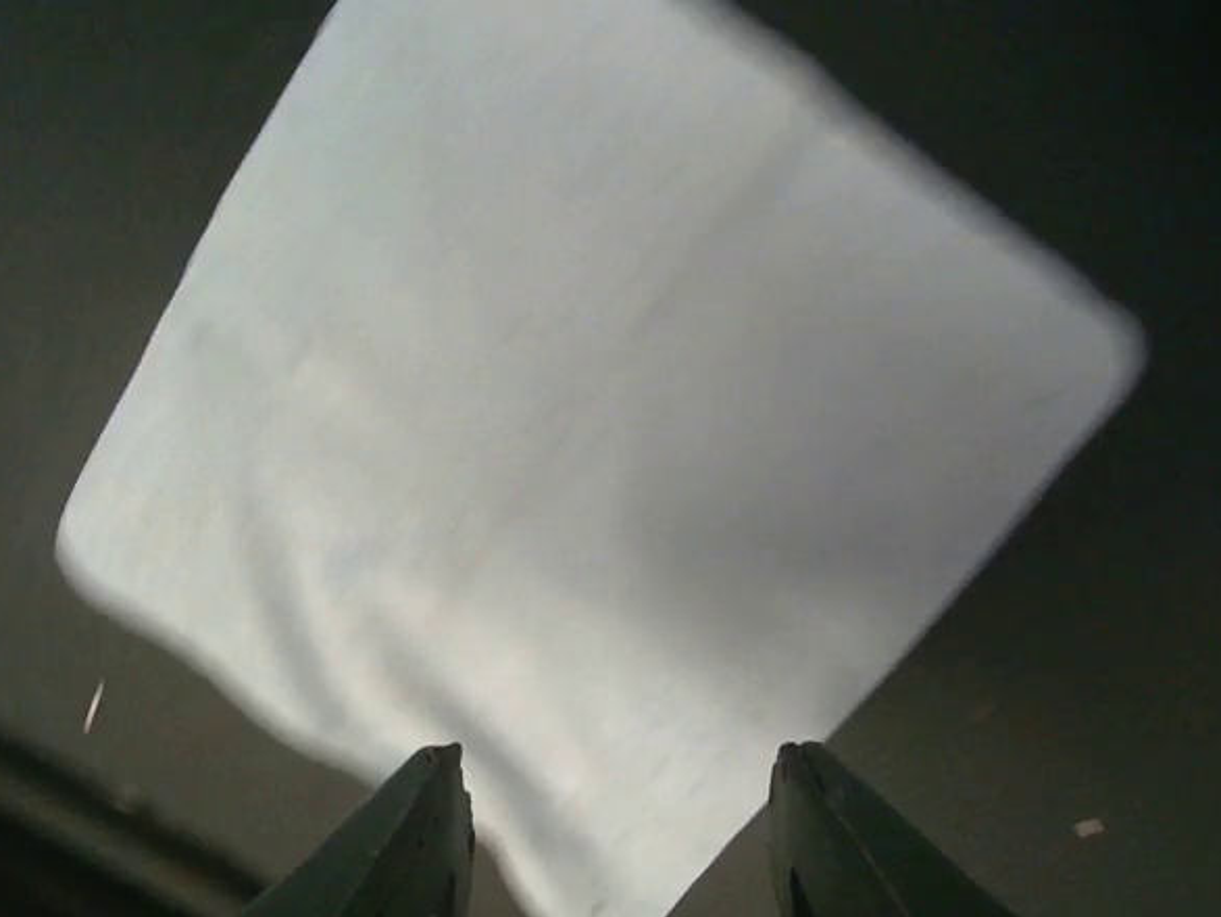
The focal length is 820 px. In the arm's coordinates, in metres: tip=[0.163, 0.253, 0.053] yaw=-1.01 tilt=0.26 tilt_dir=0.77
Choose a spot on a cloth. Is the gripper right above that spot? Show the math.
Cloth: pixel (588, 397)
Where the gripper would land: (636, 642)
Gap right in the image ≈ -0.008 m
Gap up in the image ≈ 0.042 m
Image right, in the arm's axes = (cos(yaw), sin(yaw)) = (cos(-1.01), sin(-1.01)) = (0.532, -0.847)
Image up, in the arm's axes = (-sin(yaw), cos(yaw)) = (0.847, 0.532)
Move = gap right × image right + gap up × image up = -0.008 × (0.532, -0.847) + 0.042 × (0.847, 0.532) = (0.031, 0.029) m
New position = tip + move = (0.163, 0.253) + (0.031, 0.029) = (0.194, 0.282) m
Length of the move = √(0.031² + 0.029²) = 0.042 m
Lined up (within 0.02 m)? 0.042 ≥ 0.02, so no
